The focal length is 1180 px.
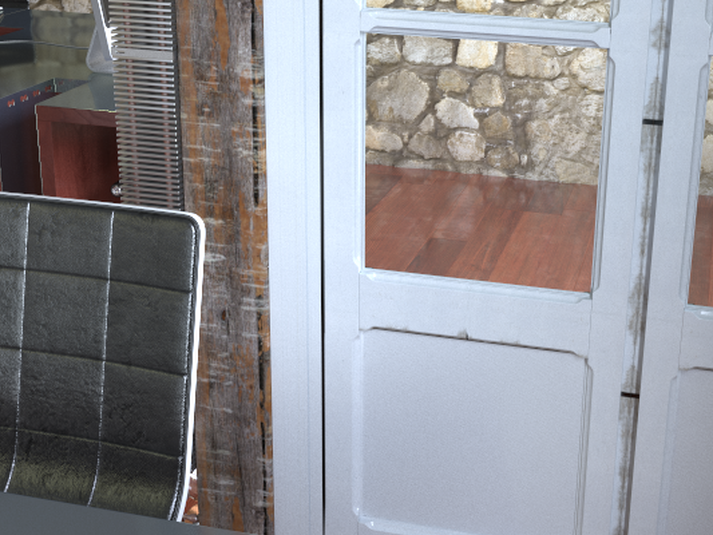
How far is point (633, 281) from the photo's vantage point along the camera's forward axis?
193 cm

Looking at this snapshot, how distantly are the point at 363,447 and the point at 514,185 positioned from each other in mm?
586

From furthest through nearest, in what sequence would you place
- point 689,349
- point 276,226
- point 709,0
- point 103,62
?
point 103,62
point 276,226
point 689,349
point 709,0

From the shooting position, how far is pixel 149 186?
2.10 m

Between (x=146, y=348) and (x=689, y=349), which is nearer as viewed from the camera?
(x=146, y=348)

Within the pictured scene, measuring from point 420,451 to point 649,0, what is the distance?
2.96 feet

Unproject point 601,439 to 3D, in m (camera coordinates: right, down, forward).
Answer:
(0.42, 0.29, 2.02)

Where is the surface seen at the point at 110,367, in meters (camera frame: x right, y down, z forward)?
(-0.37, 0.15, 1.82)

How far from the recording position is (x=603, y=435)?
2.01 metres

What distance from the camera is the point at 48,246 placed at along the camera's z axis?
1824 millimetres

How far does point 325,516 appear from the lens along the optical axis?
2.25 m

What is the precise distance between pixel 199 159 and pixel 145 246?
322 mm

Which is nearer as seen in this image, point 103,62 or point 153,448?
point 153,448

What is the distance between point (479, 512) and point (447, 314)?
15.6 inches

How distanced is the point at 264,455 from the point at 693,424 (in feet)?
2.56

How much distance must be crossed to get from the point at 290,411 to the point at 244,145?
504mm

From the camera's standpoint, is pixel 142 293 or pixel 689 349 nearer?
pixel 142 293

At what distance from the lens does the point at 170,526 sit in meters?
1.47

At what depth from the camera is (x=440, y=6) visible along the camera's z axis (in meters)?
1.85

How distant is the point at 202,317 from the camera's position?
216 cm

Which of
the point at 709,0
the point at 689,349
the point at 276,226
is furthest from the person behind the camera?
the point at 276,226

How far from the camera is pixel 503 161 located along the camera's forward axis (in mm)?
1911

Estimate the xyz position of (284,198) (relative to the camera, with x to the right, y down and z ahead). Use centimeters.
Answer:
(-12, -12, 204)
